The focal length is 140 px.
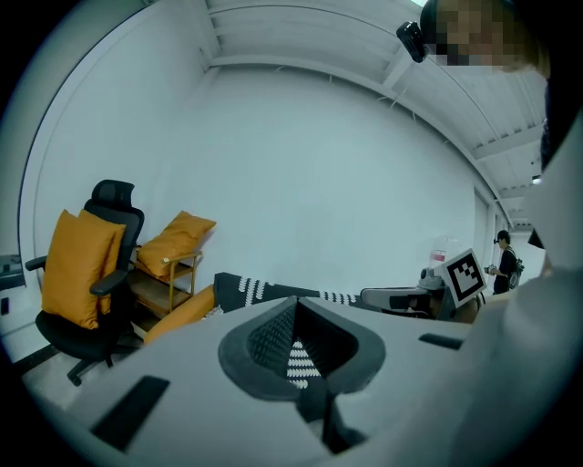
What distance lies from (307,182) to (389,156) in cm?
86.5

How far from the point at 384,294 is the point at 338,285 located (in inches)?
35.78

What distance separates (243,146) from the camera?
95.0 centimetres

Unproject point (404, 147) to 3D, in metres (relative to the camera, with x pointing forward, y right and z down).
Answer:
(1.053, 1.134, -0.857)

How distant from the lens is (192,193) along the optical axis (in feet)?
3.010

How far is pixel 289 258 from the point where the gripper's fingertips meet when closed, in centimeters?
86.8

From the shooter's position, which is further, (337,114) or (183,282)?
(337,114)

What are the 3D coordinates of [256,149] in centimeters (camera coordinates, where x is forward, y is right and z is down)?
(95.9, -28.8, -63.5)

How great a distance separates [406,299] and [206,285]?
1.184 metres

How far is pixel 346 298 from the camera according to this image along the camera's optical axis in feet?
3.100

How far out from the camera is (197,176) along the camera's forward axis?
918 millimetres

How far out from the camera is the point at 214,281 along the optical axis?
2.830 feet

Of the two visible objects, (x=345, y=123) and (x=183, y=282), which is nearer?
(x=183, y=282)

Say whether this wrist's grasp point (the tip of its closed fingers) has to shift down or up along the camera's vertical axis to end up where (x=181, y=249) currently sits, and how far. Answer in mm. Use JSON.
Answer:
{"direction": "down", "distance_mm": 55}

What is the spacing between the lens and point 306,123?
0.991 m

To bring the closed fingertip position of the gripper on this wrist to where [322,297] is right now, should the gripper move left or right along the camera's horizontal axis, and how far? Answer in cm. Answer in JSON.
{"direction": "right", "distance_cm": 20.6}

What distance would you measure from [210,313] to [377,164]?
5.607ft

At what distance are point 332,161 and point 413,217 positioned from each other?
3.001ft

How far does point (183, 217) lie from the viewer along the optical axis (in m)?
0.830

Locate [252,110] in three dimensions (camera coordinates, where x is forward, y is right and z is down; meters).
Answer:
(0.953, -0.356, -1.053)

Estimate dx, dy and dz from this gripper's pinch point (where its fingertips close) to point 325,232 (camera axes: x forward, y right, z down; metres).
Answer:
(0.877, 0.227, -0.043)

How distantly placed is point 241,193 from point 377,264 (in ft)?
3.948

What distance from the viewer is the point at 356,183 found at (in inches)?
39.82

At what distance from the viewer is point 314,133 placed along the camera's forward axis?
0.994 m

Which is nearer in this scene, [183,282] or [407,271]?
[183,282]
